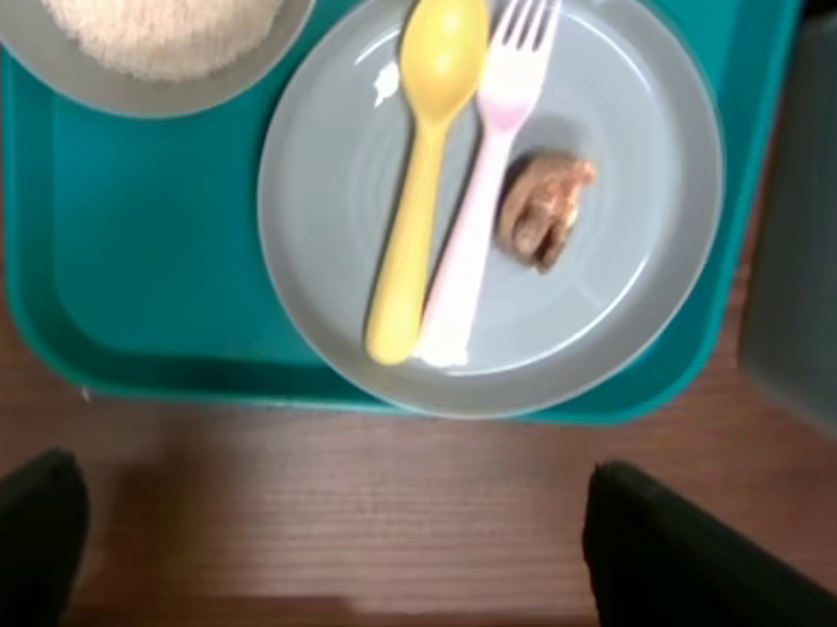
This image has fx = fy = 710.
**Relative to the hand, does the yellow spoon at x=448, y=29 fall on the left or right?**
right

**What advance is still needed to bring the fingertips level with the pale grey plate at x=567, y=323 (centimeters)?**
19.3

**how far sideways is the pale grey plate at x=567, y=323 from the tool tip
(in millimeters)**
102 to the right

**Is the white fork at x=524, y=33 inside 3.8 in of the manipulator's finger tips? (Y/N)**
N.

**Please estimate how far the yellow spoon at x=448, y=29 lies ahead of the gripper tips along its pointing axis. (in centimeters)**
20.2

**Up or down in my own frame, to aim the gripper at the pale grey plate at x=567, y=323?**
down

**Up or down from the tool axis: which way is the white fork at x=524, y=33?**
up

